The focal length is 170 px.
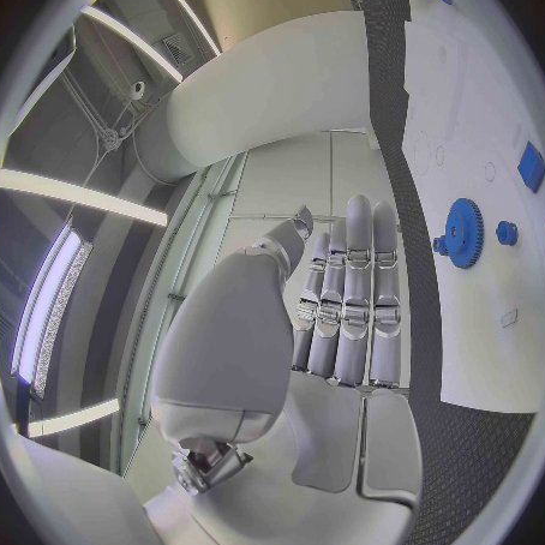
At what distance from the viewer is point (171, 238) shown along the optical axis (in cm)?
161.0

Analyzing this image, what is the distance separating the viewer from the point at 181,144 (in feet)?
4.11

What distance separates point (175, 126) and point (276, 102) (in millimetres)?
867

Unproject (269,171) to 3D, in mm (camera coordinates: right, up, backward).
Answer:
(-31, 753, -1408)

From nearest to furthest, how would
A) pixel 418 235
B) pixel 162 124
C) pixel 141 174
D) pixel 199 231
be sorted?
pixel 418 235 → pixel 162 124 → pixel 141 174 → pixel 199 231

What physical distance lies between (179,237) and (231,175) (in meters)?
1.07

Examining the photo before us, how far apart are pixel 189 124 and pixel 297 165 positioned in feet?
3.22

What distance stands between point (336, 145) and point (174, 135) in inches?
57.76

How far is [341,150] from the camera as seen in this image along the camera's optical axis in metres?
1.21

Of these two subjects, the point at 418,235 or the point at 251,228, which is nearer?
the point at 418,235

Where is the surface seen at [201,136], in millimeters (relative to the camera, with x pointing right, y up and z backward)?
(-642, 976, -1195)

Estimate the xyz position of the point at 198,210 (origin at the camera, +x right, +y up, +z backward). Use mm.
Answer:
(-1014, 681, -2057)

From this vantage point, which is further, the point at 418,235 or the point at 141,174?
the point at 141,174

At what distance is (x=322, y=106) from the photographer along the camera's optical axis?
88.1 centimetres

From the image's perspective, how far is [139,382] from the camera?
109.7 centimetres

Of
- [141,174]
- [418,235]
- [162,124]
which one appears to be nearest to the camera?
[418,235]

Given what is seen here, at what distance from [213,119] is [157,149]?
0.70m

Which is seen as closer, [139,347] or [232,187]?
[139,347]

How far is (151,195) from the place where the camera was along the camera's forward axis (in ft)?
5.20

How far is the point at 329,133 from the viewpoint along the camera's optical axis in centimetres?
131.8

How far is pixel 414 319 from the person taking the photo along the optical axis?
213 millimetres

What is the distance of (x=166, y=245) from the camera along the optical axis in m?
1.52

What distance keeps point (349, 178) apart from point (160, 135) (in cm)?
168.1
